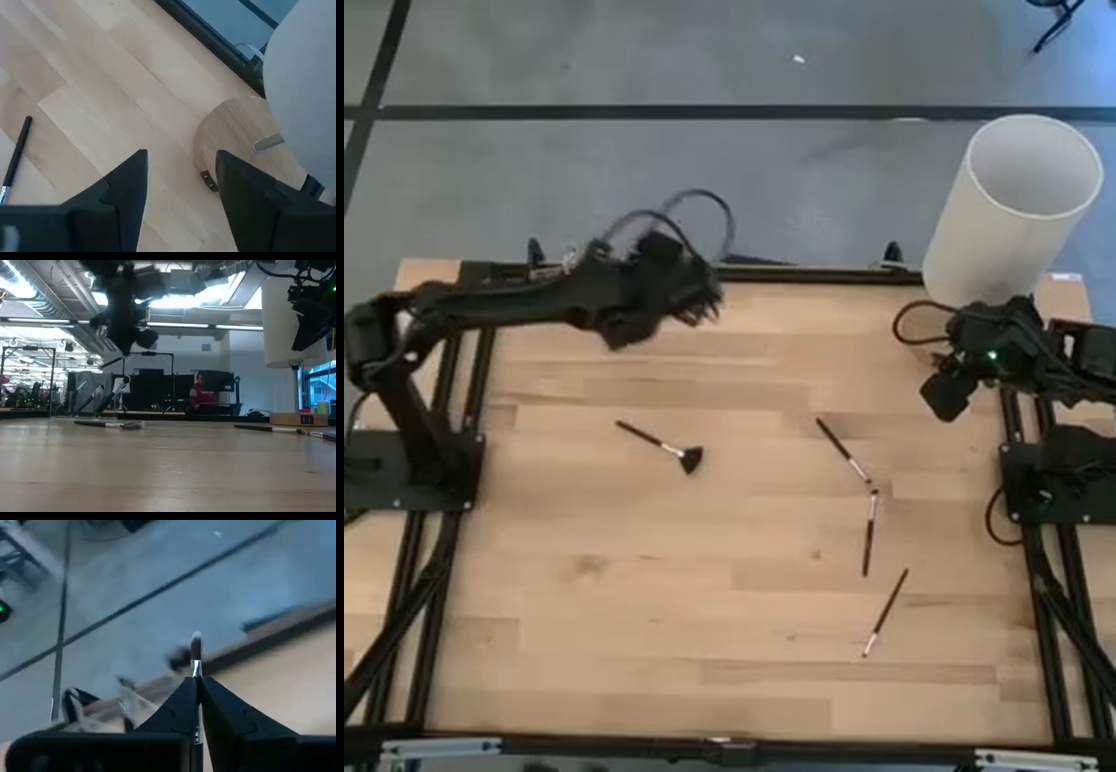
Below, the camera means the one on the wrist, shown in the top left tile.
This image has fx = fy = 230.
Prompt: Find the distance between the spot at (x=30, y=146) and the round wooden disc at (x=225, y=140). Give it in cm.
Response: The distance is about 22.9 centimetres.

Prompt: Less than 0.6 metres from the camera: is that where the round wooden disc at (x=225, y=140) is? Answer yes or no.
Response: Yes.

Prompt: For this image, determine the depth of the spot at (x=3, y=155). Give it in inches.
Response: That's 10.0 inches.

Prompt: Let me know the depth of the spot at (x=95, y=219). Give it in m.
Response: Around 0.044 metres.

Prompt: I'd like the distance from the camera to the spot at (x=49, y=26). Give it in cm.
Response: It's about 31.8 centimetres away.

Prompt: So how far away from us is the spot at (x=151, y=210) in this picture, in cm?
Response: Roughly 26.4 centimetres from the viewpoint.

